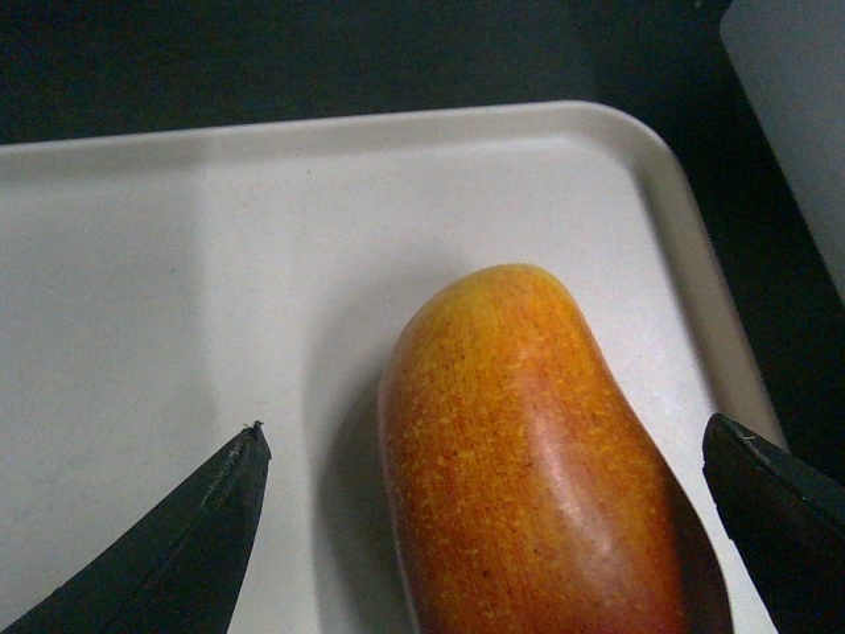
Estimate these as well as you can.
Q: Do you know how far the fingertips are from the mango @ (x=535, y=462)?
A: Approximately 0.5 in.
